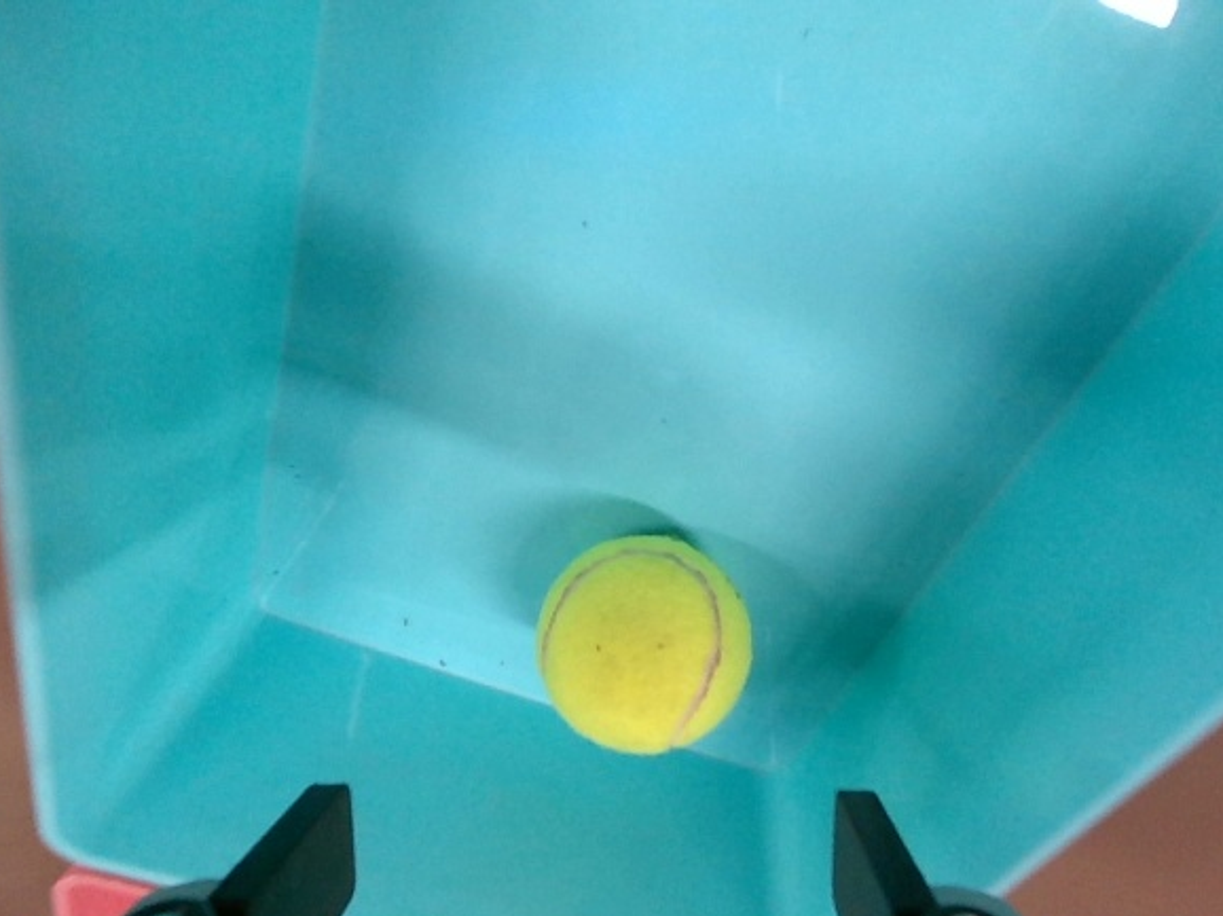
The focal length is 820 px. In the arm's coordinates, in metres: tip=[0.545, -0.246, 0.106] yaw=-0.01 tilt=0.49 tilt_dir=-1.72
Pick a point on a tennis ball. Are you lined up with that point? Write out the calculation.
Tennis ball: pixel (642, 633)
Where the gripper would land: (631, 582)
Error right in the image ≈ 0.004 m
Error up in the image ≈ -0.008 m
Image right, in the arm's axes = (cos(yaw), sin(yaw)) = (cos(-0.01), sin(-0.01)) = (1.000, -0.010)
Image up, in the arm's axes = (-sin(yaw), cos(yaw)) = (0.010, 1.000)
Move = error right * image right + error up * image up = 0.004 * (1.000, -0.010) + (-0.008) * (0.010, 1.000) = (0.004, -0.008) m
New position = tip + move = (0.545, -0.246) + (0.004, -0.008) = (0.549, -0.254) m
Length of the move = sqrt(0.004^2 + (-0.008)^2) = 0.009 m
Lined up (within 0.02 m)? 0.009 < 0.02, so yes
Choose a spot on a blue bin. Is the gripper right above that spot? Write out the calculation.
Blue bin: pixel (384, 305)
Where the gripper would land: (631, 582)
Error right in the image ≈ -0.070 m
Error up in the image ≈ 0.063 m
Image right, in the arm's axes = (cos(yaw), sin(yaw)) = (cos(-0.01), sin(-0.01)) = (1.000, -0.010)
Image up, in the arm's axes = (-sin(yaw), cos(yaw)) = (0.010, 1.000)
Move = error right * image right + error up * image up = -0.070 * (1.000, -0.010) + 0.063 * (0.010, 1.000) = (-0.069, 0.064) m
New position = tip + move = (0.545, -0.246) + (-0.069, 0.064) = (0.476, -0.182) m
Length of the move = sqrt((-0.069)^2 + 0.064^2) = 0.094 m
Lined up (within 0.02 m)? 0.094 >= 0.02, so no
